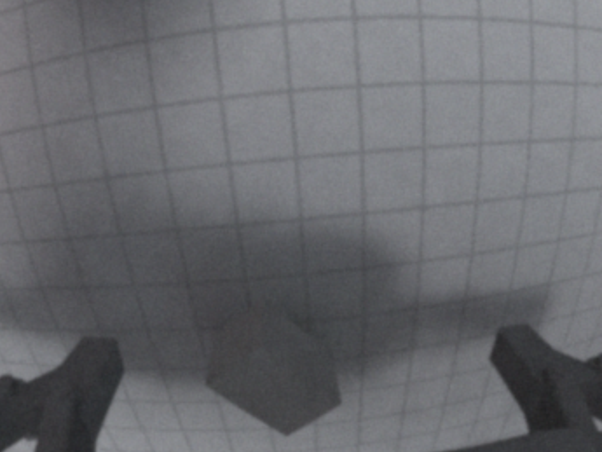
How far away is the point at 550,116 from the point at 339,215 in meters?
0.060

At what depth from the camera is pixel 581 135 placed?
93mm

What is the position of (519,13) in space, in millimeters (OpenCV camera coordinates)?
(52, -49, 80)

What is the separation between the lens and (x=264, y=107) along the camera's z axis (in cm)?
8.6

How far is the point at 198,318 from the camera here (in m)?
0.107

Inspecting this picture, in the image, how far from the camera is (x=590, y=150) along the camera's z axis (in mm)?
95

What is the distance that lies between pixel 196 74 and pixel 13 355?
109mm

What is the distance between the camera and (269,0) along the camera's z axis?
0.251ft

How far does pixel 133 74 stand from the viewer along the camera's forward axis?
81 millimetres

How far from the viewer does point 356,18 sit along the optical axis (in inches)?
3.12

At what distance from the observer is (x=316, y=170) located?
0.303 ft

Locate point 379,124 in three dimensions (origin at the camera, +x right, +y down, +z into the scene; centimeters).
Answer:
(1.7, -2.2, 8.9)

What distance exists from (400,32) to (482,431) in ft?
0.470

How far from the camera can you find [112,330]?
0.107 m

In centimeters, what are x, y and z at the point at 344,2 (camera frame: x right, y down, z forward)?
(1.0, -4.6, 7.8)
